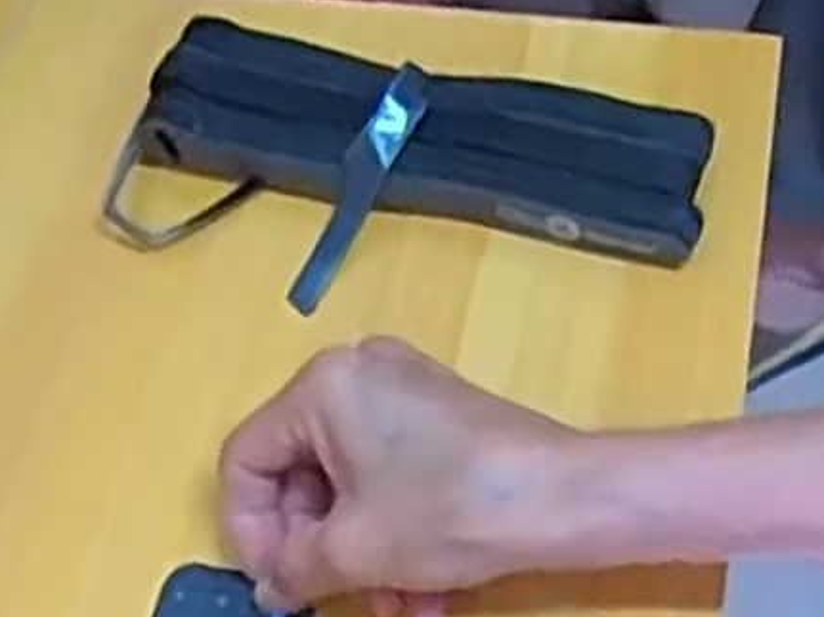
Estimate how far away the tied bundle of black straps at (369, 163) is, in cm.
50.7
